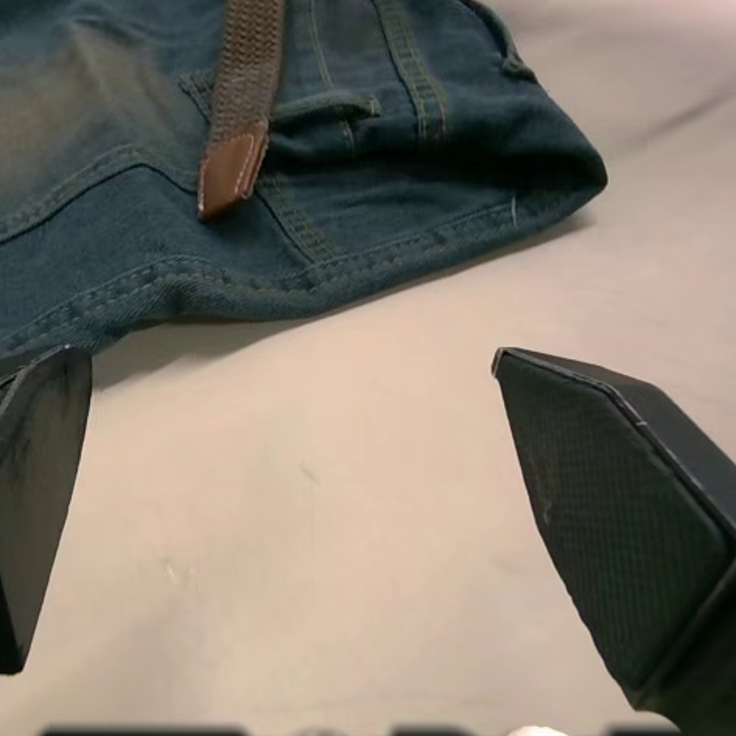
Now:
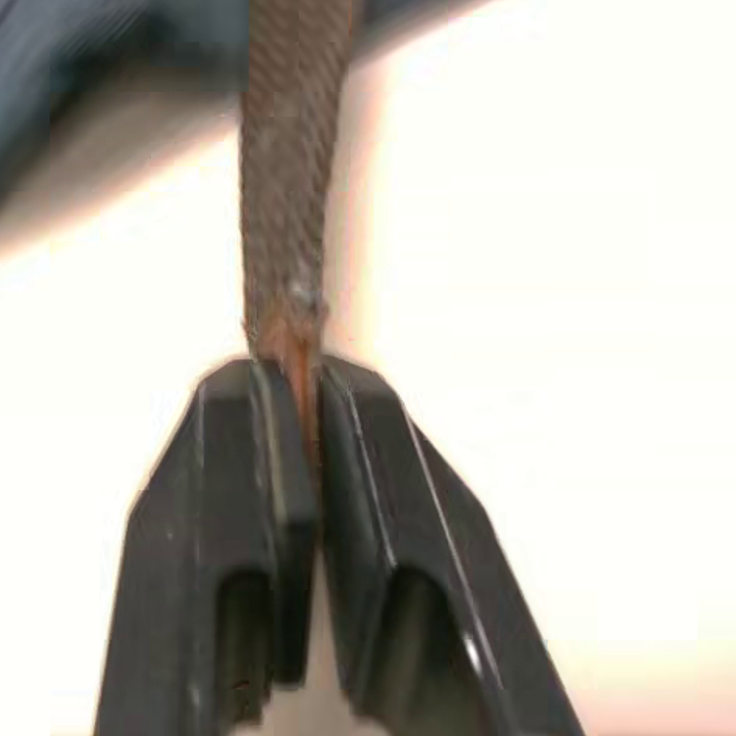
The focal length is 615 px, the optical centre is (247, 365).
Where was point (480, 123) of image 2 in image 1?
[373, 390]
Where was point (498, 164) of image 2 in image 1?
[383, 420]
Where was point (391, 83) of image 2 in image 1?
[319, 346]
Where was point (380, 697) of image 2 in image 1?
on the gripper
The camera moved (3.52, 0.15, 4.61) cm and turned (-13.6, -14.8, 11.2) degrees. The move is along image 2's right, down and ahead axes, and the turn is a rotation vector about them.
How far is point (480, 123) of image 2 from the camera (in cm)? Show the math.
Same point in image 1: (373, 390)
Lens distortion: small
With the camera's turn undone = (373, 390) rotated by (13.6, 14.8, -11.2) degrees = (545, 193)
Shift in y = 193 - 123 = 70 px
Pixels from centre = 193 - 365 = -172 px
Depth = (focal length × move down - pixels from centre × move ahead) / shift = (615 × 0.15 - (-172) × 4.61) / 70 = (92.25 - (-792.92)) / 70 = 885.17 / 70 = 12.6 cm
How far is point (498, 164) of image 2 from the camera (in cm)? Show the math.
Same point in image 1: (383, 420)
Lens distortion: small
With the camera's turn undone = (383, 420) rotated by (13.6, 14.8, -11.2) degrees = (561, 224)
Shift in x = 561 - 498 = 63 px
Pixels from centre = 561 - 247 = 314 px
Depth = (focal length × move right - pixels from centre × move ahead) / shift = (615 × 3.52 - 314 × 4.61) / 63 = (2164.8 - 1447.54) / 63 = 717.26 / 63 = 11.4 cm
